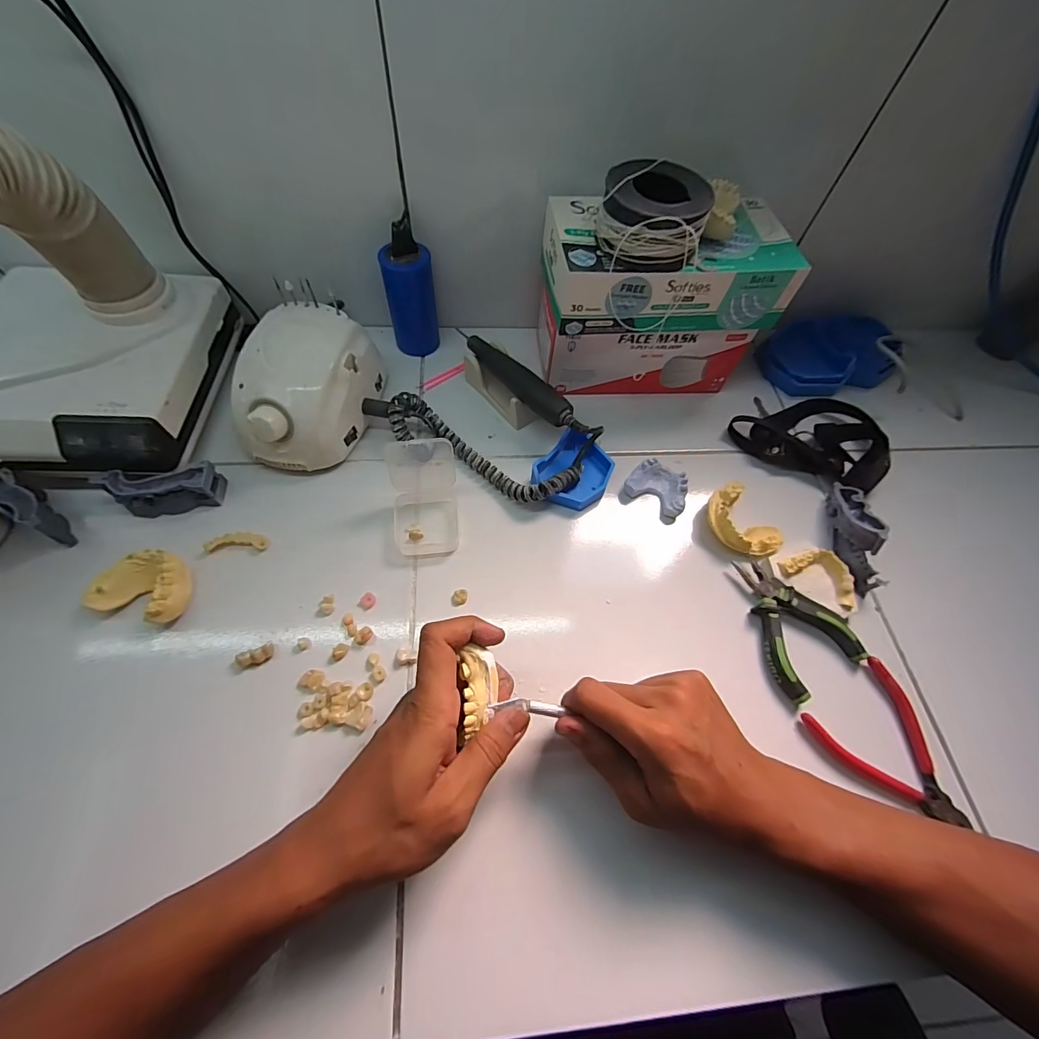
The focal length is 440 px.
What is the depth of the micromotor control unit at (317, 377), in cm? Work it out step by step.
Endpoints: (308, 303), (308, 472)
Actual size: about 16.1 cm
Apparent size = 472 - 303 = 169 px
Depth = focal length * actual size / apparent size = 440 * 16.1 / 169 = 41.9 cm
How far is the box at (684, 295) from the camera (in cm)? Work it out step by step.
Endpoints: (542, 270), (808, 262)
Actual size: about 24.6 cm
Apparent size = sqrt((808 - 542)^2 + (270 - 262)^2) = 266 px
Depth = focal length * actual size / apparent size = 440 * 24.6 / 266 = 40.7 cm
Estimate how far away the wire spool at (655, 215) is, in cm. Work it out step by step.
Endpoints: (597, 215), (710, 215)
Actual size: about 9.1 cm
Apparent size = 710 - 597 = 113 px
Depth = focal length * actual size / apparent size = 440 * 9.1 / 113 = 35.4 cm
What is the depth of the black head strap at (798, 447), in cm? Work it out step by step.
Endpoints: (732, 418), (889, 469)
Actual size: about 17.4 cm
Apparent size = sqrt((889 - 732)^2 + (469 - 418)^2) = 165 px
Depth = focal length * actual size / apparent size = 440 * 17.4 / 165 = 46.4 cm
